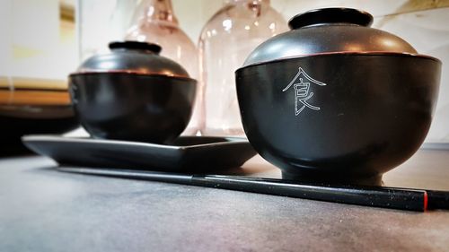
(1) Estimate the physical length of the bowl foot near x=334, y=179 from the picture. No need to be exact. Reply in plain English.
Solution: I'd guess 62 millimeters.
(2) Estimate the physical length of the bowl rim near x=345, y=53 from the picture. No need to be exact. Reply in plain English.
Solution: I'd guess 113 millimeters.
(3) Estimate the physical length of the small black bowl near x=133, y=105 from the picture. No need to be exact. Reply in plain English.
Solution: I'd guess 97 millimeters.
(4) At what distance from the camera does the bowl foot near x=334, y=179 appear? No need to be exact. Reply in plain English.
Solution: Roughly 364 millimeters.
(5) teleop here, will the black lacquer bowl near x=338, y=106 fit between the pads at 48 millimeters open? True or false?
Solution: false
